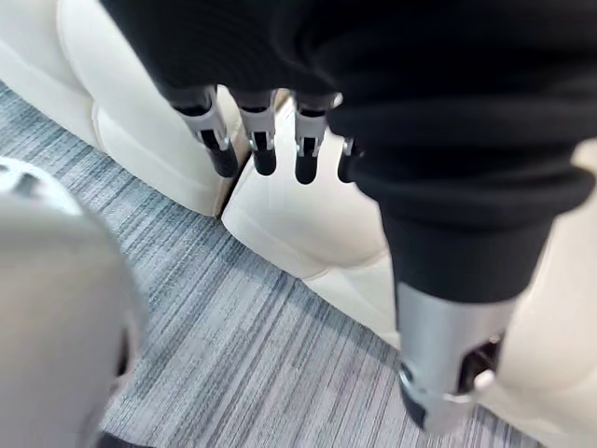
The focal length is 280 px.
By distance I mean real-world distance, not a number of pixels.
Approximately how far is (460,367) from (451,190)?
0.153ft

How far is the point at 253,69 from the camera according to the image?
62 millimetres

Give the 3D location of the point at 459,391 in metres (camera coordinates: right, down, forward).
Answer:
(0.040, 0.041, 0.074)

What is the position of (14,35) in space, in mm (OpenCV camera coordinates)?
(-351, -237, 329)

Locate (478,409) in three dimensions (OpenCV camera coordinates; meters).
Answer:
(0.433, 0.440, 0.706)

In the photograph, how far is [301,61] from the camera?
5.2cm

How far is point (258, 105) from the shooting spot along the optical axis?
12.8 centimetres

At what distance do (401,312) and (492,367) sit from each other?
0.03 m

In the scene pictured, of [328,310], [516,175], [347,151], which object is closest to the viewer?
[516,175]

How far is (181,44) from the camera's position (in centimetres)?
5.9

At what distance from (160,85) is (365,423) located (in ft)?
2.28

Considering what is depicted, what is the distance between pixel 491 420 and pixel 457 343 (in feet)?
2.94

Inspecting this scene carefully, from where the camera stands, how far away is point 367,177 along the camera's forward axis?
5.8 cm

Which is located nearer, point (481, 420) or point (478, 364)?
point (478, 364)

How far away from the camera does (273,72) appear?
61 millimetres

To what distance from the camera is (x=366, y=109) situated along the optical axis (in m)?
0.05

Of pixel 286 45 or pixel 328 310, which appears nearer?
pixel 286 45

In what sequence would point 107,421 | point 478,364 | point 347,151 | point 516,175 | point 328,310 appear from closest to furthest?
point 516,175 → point 478,364 → point 347,151 → point 107,421 → point 328,310

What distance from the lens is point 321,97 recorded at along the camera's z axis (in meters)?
0.12

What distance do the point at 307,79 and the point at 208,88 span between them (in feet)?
0.14

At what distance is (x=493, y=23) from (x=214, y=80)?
6.0 cm

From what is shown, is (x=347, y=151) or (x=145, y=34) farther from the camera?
(x=347, y=151)

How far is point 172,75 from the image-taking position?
0.07 meters
